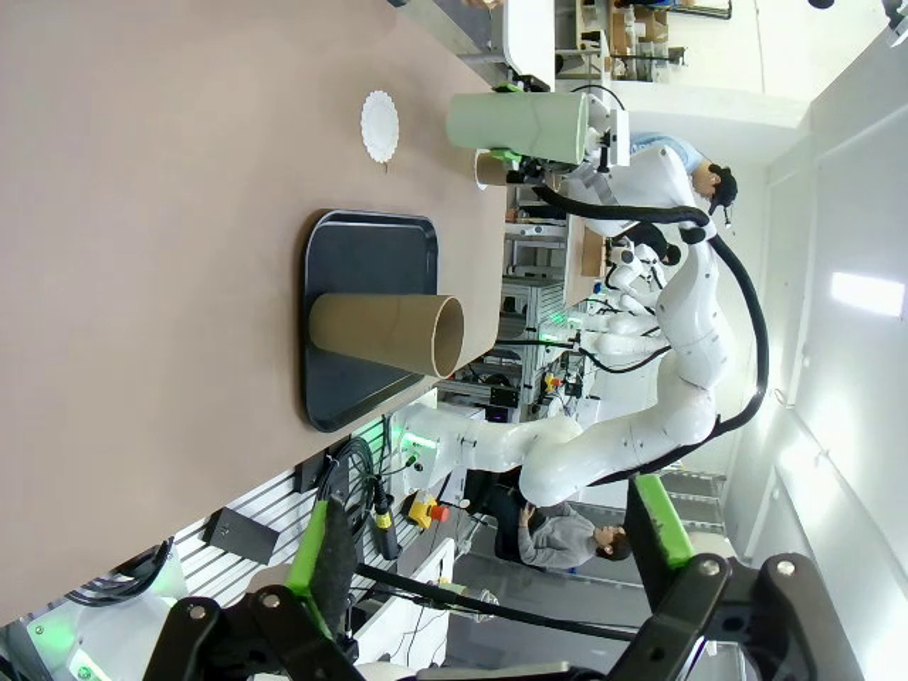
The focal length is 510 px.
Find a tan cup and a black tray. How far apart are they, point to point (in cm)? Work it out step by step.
Tan cup: pixel (405, 332), depth ≈ 50.1 cm
Black tray: pixel (358, 251), depth ≈ 63.1 cm
Offset in the image plane ≈ 12.8 cm
Depth offset = 63.1 - 50.1 = 13.0 cm
Straight-line distance = √(offset in the image plane² + depth offset²) = √(12.8² + 13.0²) = 18.2 cm
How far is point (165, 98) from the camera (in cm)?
33.0
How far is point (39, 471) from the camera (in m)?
0.27
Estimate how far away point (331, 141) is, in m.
0.54
